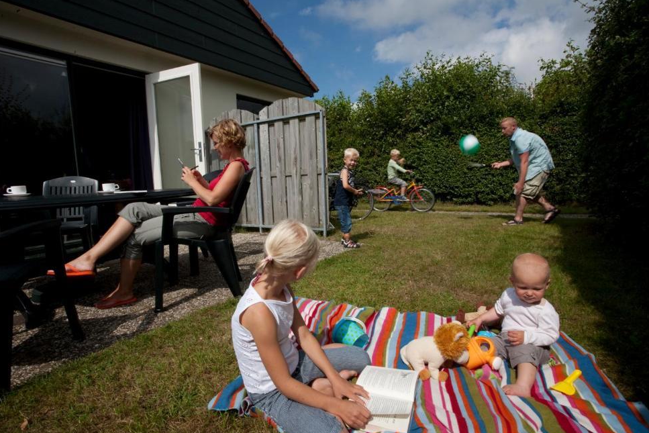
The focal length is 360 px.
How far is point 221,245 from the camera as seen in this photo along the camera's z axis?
3.01 metres

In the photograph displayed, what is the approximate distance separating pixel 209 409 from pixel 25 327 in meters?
1.93

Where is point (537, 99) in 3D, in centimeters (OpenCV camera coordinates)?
(630, -346, 1086)

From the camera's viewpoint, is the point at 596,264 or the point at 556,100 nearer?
the point at 596,264

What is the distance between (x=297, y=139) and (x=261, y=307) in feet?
15.5

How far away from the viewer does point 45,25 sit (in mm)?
4779

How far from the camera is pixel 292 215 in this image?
20.3 feet

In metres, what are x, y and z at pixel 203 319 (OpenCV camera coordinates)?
(-0.93, 0.78, 2.76)

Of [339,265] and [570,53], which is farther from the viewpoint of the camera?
[570,53]

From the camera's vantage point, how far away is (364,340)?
226 centimetres

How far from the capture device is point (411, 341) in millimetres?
2191

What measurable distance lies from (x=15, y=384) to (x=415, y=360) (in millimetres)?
2161

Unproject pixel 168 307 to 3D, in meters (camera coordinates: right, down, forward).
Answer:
(-1.31, 0.76, 3.02)

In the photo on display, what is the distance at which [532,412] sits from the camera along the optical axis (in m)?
1.59

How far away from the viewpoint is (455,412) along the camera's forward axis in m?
1.63

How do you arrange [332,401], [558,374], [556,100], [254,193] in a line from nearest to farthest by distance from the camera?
[332,401] < [558,374] < [254,193] < [556,100]

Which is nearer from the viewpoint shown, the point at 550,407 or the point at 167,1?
the point at 550,407

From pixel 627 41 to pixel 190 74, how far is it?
552cm

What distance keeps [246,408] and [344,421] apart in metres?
0.48

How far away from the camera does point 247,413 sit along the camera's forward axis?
1.65 m

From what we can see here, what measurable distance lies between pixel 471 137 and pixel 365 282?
288 inches

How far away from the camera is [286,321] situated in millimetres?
1605

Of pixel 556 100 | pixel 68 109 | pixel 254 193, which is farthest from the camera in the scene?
pixel 556 100
